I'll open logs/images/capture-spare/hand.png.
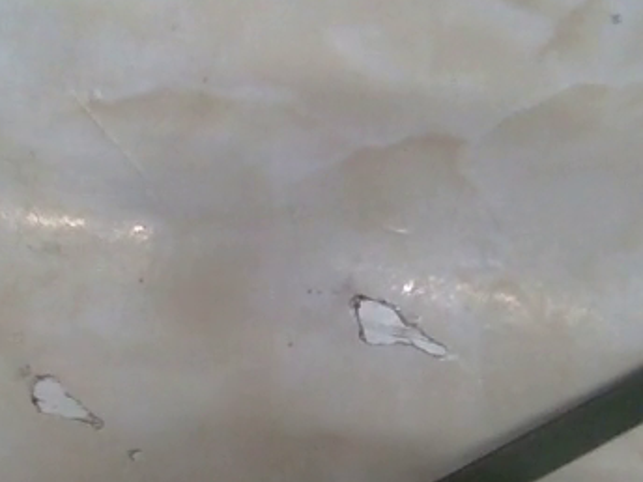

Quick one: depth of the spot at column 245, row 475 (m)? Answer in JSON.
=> {"value_m": 0.112}
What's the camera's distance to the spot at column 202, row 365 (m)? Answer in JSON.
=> {"value_m": 0.112}
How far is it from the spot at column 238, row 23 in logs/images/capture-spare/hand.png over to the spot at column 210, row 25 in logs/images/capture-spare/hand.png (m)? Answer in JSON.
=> {"value_m": 0.004}
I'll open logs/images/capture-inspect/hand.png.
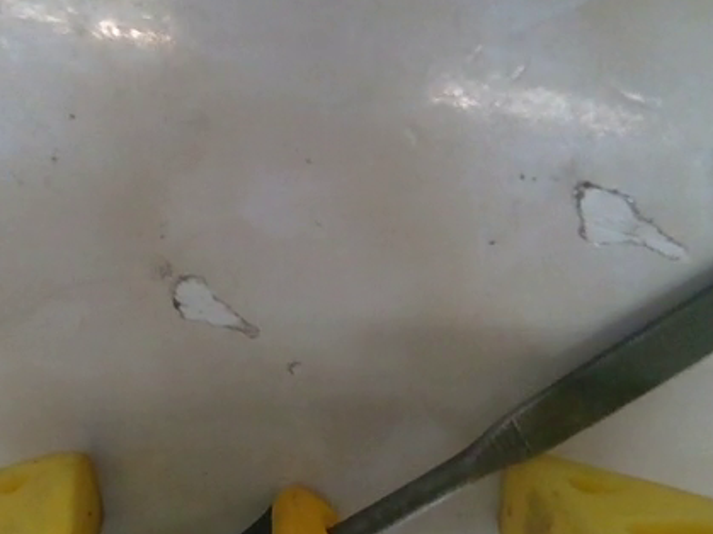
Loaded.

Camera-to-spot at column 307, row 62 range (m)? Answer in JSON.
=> {"value_m": 0.075}
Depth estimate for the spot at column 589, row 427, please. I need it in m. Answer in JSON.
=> {"value_m": 0.094}
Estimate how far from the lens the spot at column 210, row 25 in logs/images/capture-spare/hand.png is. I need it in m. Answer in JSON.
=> {"value_m": 0.112}
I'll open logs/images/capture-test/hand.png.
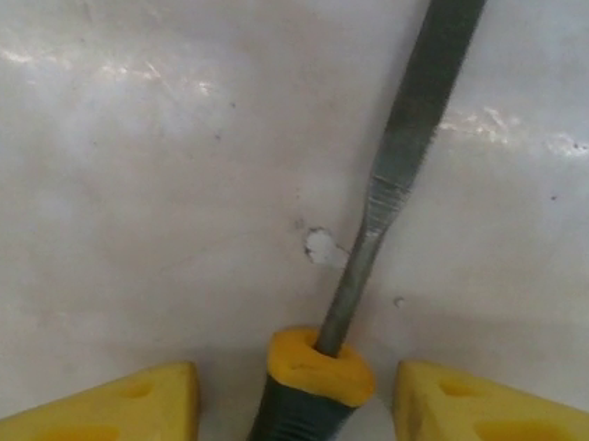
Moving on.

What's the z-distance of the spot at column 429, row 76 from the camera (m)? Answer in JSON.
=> {"value_m": 0.081}
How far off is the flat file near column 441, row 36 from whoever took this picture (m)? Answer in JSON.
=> {"value_m": 0.080}
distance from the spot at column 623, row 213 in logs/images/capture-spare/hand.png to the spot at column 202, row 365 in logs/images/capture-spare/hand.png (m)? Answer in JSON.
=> {"value_m": 0.070}
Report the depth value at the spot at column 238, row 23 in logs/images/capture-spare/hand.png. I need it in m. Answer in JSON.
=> {"value_m": 0.112}
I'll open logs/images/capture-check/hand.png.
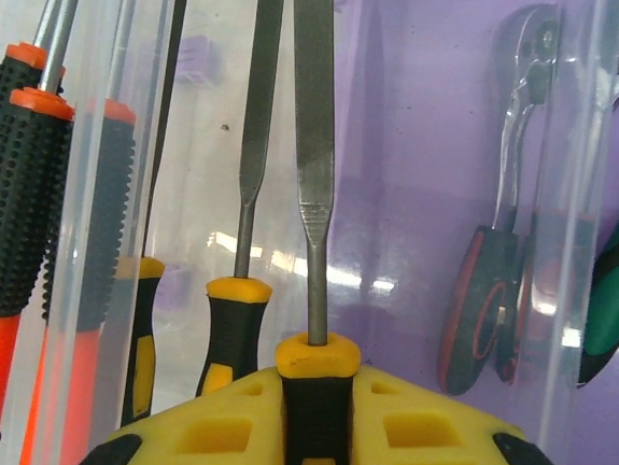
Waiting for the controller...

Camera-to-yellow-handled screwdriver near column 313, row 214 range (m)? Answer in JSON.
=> {"value_m": 0.088}
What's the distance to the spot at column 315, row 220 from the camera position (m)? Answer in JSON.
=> {"value_m": 0.088}
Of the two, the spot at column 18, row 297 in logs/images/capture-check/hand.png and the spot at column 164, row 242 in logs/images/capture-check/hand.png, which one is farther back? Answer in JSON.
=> {"value": "spot at column 164, row 242 in logs/images/capture-check/hand.png"}
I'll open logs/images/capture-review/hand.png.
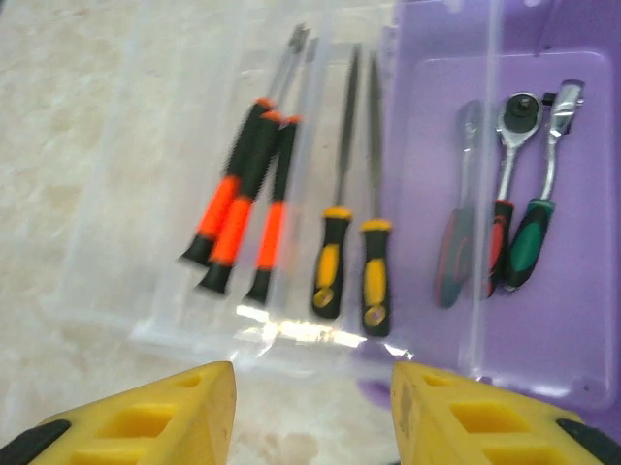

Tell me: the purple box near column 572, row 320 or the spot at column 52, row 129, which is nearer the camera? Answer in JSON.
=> {"value": "purple box near column 572, row 320"}
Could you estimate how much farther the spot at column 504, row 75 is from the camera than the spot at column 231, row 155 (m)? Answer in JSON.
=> {"value_m": 0.092}
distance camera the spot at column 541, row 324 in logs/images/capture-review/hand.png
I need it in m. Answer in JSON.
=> {"value_m": 0.242}
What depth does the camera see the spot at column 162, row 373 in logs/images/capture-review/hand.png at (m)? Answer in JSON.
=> {"value_m": 0.309}
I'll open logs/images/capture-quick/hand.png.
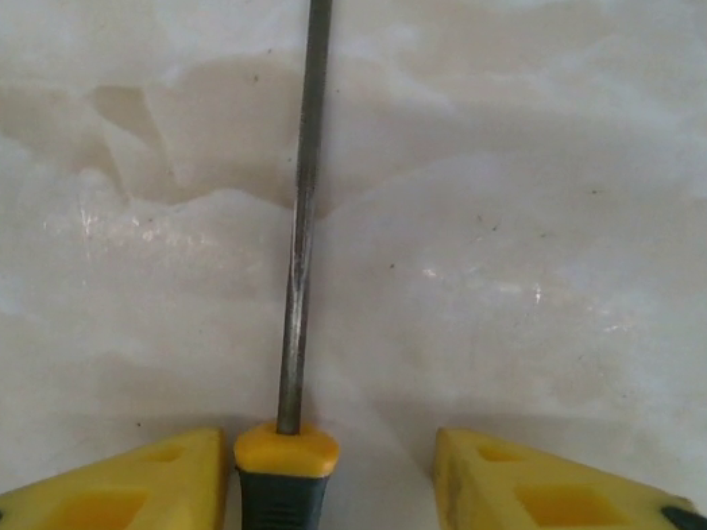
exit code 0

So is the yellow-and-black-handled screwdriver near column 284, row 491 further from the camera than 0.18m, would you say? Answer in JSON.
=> {"value": false}
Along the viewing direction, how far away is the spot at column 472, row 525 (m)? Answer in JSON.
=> {"value_m": 0.073}
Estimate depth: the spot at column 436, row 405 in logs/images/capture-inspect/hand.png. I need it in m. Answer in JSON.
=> {"value_m": 0.091}
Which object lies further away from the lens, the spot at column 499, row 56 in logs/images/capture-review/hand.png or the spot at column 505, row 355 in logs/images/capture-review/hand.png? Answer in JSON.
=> {"value": "spot at column 499, row 56 in logs/images/capture-review/hand.png"}
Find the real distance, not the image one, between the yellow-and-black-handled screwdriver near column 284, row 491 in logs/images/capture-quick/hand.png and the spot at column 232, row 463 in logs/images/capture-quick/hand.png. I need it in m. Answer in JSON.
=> {"value_m": 0.013}
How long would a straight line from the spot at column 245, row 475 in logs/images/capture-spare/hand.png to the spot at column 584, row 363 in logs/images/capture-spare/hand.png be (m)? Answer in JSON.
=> {"value_m": 0.057}
